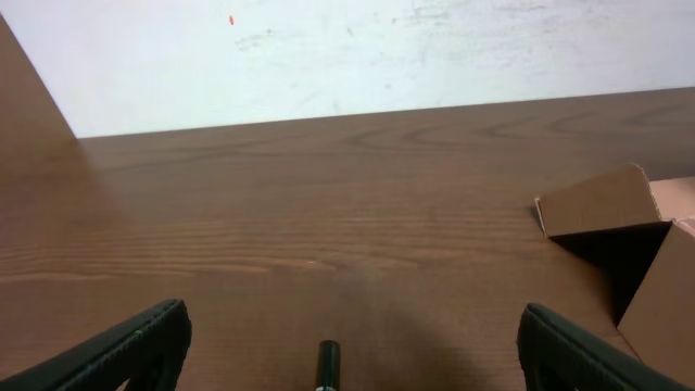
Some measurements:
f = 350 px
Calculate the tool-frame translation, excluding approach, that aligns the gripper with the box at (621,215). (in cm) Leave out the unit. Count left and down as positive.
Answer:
(-18, 4)
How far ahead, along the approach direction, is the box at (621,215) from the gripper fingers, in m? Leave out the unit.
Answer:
0.13
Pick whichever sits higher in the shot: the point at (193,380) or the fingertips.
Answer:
the fingertips
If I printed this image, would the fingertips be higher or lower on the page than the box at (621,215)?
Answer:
lower
